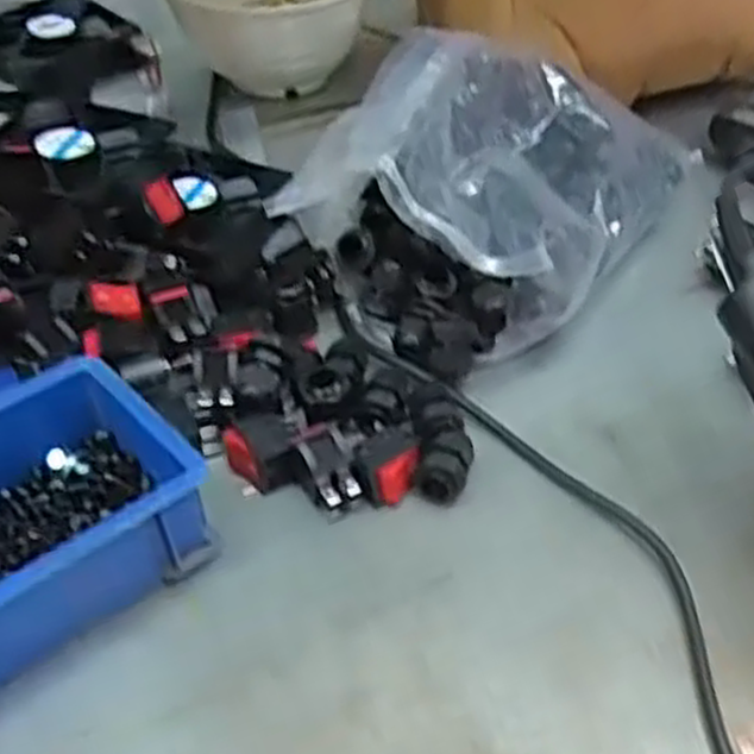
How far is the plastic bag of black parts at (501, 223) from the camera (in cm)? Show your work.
Edges: (581, 79), (368, 332)
Physical span ≈ 18.2 cm
Span in the image = sqrt((581 - 368)^2 + (332 - 79)^2) = 331 px
Focal length ≈ 950 px
Distance from the camera = focal length * physical span / span in the image = 950 * 18.2 / 331 = 52.2 cm
